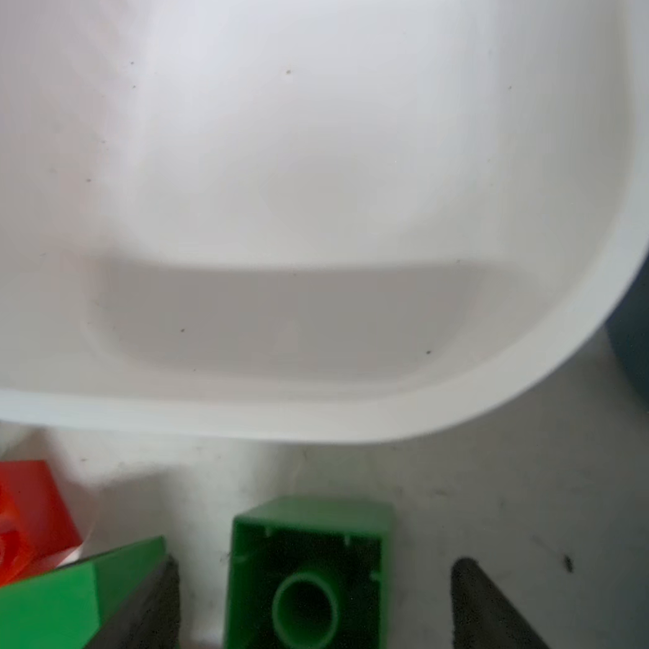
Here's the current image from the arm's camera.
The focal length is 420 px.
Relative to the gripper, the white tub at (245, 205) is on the left.
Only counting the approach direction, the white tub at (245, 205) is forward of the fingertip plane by 8.9 centimetres.
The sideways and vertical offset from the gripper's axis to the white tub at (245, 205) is 2.3 centimetres to the left and 6.1 centimetres up.
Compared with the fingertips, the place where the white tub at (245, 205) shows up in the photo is higher.
